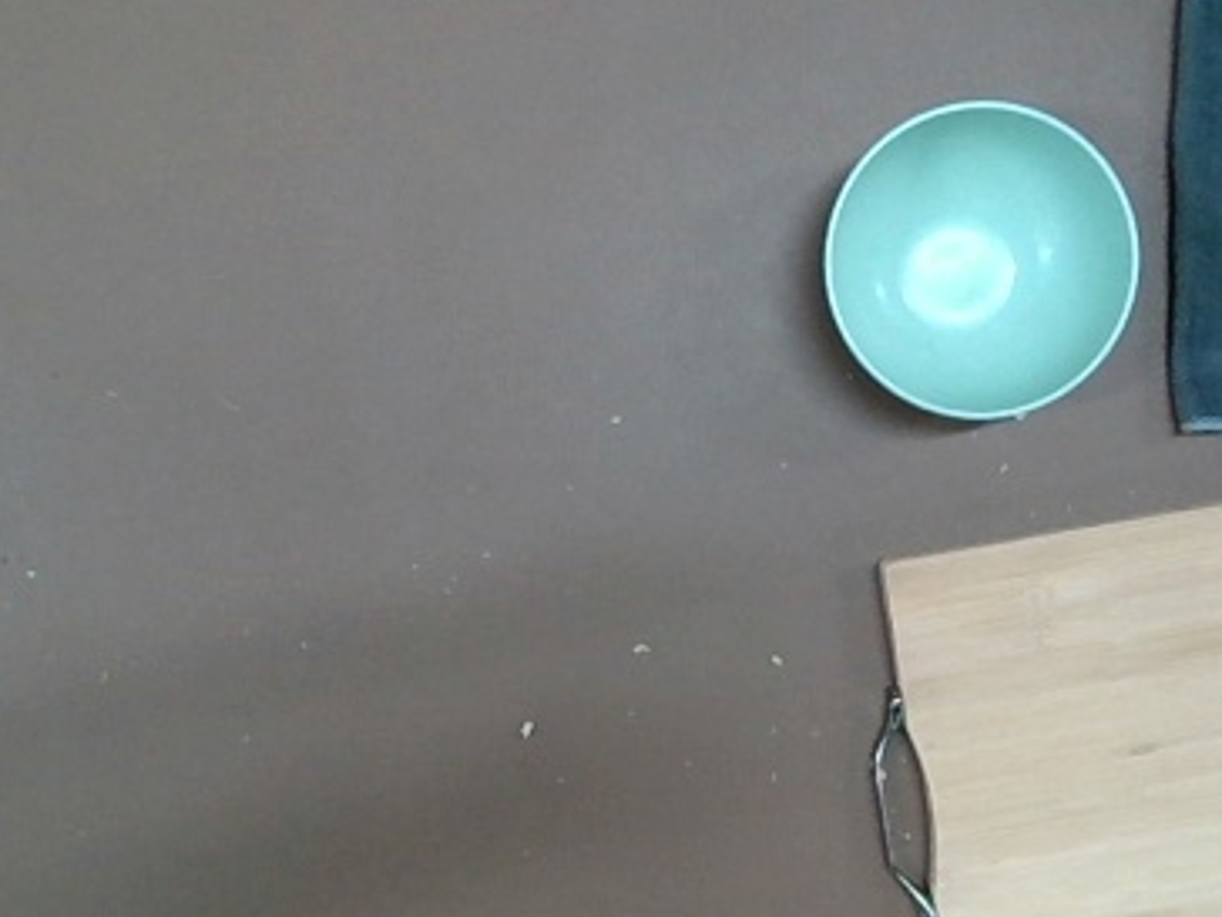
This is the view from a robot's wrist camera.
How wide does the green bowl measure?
Approx. 13.1 centimeters.
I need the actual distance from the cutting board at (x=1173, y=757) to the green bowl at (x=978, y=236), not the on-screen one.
Approx. 25.6 centimeters.
